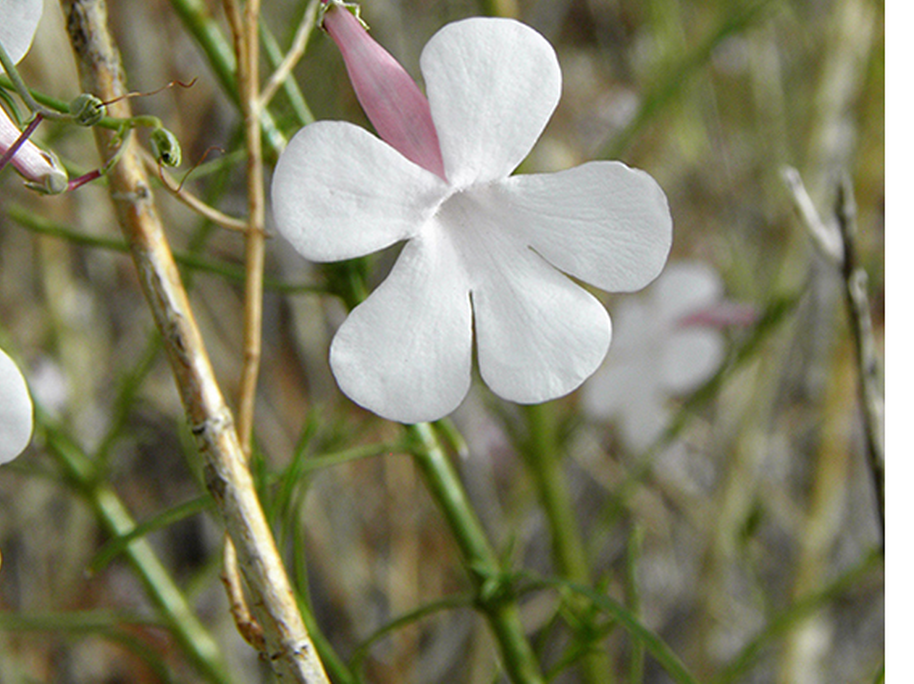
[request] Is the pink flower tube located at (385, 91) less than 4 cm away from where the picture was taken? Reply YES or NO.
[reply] NO
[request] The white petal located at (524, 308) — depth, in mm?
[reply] 79
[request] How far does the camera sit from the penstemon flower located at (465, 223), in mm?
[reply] 81
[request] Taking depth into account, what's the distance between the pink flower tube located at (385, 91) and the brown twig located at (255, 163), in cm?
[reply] 1.6
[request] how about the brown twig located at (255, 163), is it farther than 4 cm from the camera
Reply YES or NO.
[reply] YES
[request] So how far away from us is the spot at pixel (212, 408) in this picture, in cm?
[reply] 8.2
